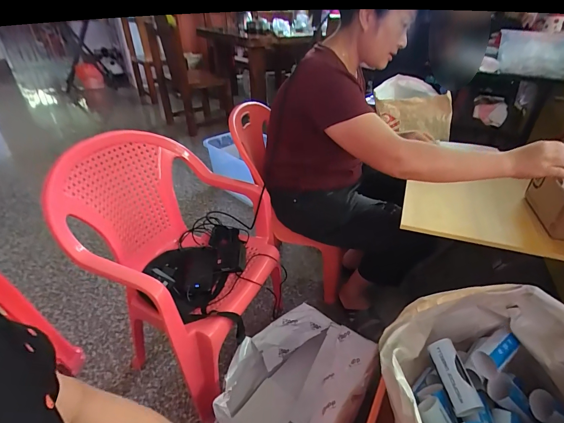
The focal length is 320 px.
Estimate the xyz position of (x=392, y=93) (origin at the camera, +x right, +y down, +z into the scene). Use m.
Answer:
(0.567, -0.606, 1.605)

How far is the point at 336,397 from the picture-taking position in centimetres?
77.0

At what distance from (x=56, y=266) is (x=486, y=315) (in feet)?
5.39

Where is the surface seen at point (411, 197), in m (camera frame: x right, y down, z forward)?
(0.329, -0.035, 0.793)

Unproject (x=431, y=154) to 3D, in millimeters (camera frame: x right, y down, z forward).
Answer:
(336, -129, 694)

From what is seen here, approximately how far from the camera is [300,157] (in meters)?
1.00

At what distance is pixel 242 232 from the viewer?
1.11 meters

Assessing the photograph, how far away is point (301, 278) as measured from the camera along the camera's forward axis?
4.931 feet

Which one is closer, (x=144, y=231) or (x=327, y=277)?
(x=144, y=231)

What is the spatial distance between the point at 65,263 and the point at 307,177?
1166mm

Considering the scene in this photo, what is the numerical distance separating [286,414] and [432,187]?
0.69m

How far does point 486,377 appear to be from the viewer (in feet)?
1.88

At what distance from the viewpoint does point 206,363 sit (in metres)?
0.81

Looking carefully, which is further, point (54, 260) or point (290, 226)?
point (54, 260)

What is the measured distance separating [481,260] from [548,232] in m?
0.22

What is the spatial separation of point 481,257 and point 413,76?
120.5 centimetres

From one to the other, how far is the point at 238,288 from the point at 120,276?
0.32 m

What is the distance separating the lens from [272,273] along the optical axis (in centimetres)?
107.1

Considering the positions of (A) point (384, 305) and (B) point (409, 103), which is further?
(B) point (409, 103)

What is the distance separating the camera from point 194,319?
0.80m

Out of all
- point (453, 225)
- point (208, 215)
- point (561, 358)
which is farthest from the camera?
point (208, 215)

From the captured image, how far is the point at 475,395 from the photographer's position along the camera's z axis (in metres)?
0.53

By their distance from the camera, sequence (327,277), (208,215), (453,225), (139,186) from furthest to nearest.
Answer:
(327,277) → (208,215) → (139,186) → (453,225)
